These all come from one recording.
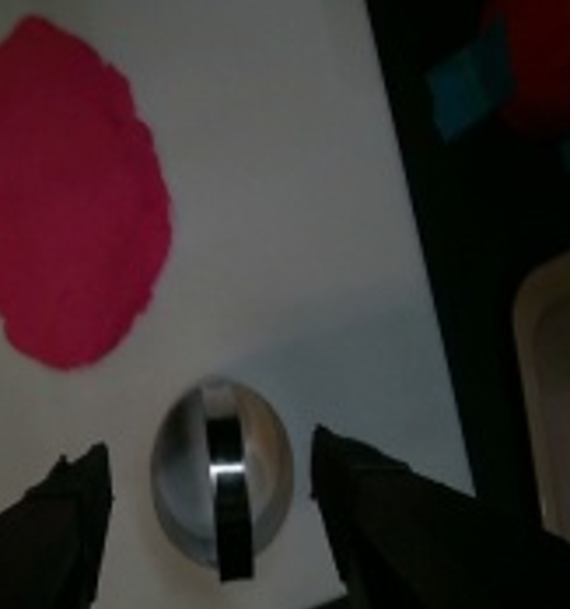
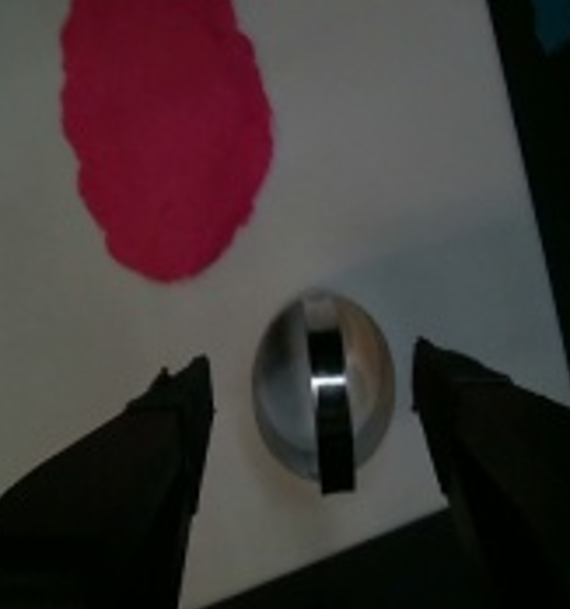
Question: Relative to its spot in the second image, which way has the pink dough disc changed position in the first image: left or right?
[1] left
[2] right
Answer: 1

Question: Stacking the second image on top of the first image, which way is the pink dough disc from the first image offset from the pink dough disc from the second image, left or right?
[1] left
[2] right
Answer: 1

